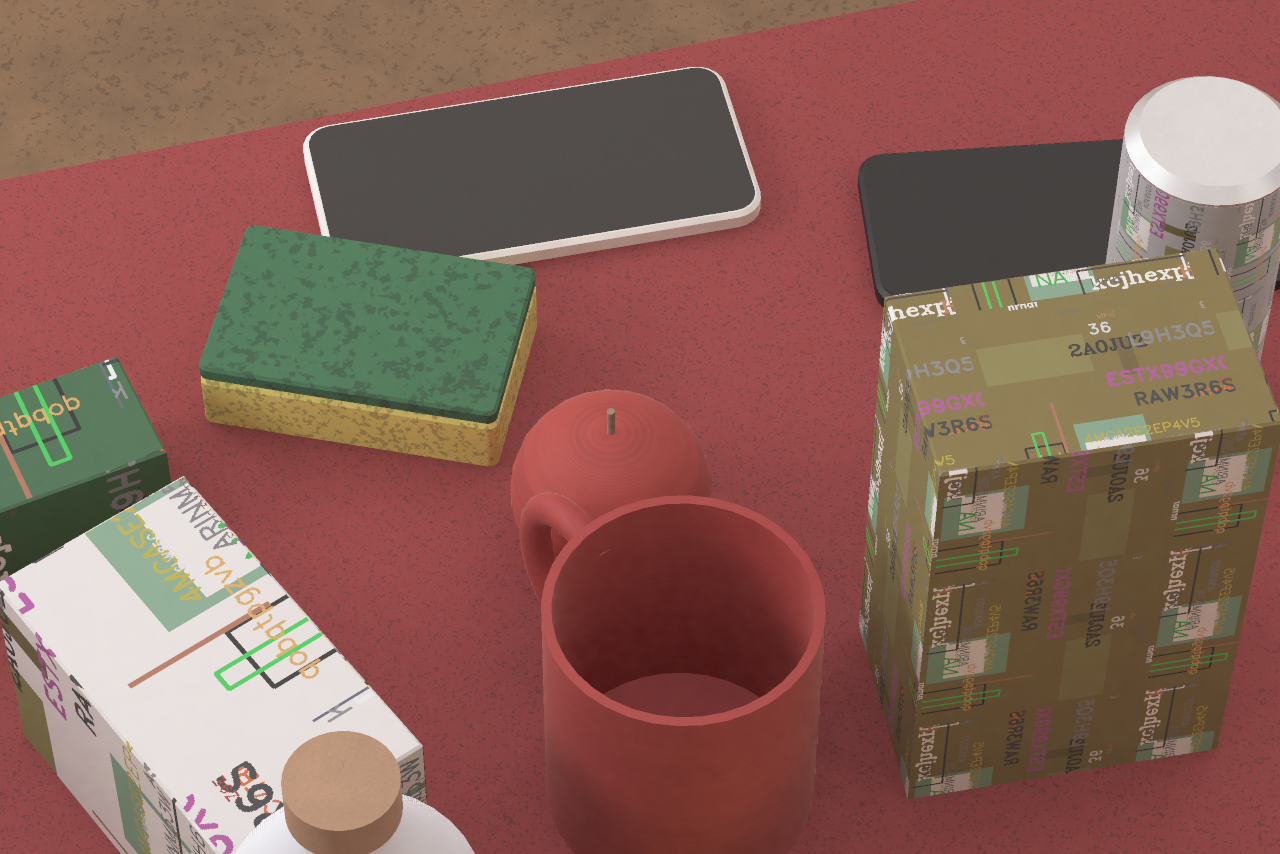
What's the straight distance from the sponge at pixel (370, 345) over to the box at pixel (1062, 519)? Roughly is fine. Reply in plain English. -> 0.3 meters or so.
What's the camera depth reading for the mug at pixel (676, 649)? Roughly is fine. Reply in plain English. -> About 1.2 meters.
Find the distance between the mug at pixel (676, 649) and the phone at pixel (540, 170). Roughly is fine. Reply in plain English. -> Around 0.2 meters, point to point.
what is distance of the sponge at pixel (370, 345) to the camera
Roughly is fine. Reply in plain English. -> 1.3 meters.
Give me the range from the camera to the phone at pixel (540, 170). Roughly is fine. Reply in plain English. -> Approximately 1.4 meters.
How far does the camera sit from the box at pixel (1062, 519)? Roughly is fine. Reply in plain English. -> It's about 1.1 meters away.
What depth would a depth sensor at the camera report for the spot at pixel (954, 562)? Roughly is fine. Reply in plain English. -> Close to 1.1 meters.
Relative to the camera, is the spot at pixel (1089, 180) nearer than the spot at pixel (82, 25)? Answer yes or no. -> Yes
